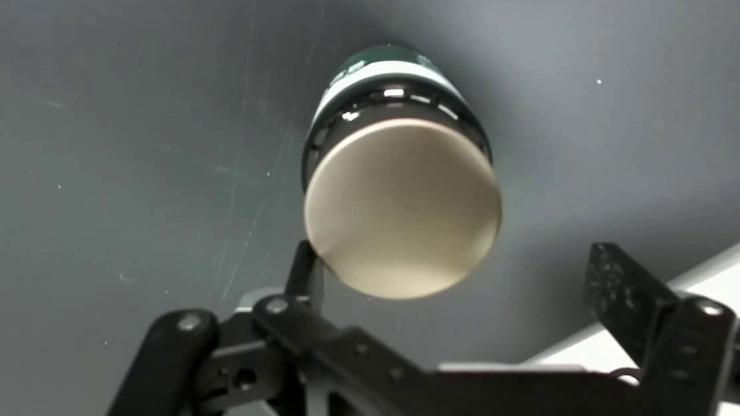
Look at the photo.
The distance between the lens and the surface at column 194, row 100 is 23.7cm.
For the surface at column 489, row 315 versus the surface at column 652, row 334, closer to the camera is the surface at column 652, row 334.
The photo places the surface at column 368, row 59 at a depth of 19.9cm.
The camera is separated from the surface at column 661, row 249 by 27.5cm.
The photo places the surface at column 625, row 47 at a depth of 22.7cm.
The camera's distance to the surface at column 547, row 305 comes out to 29.3cm.
